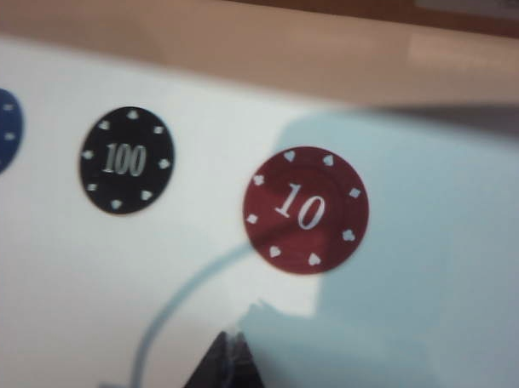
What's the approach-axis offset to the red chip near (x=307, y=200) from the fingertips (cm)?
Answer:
Roughly 3.5 cm ahead of the tips.
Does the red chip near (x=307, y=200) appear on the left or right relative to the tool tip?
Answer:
Right, as far as I can tell.
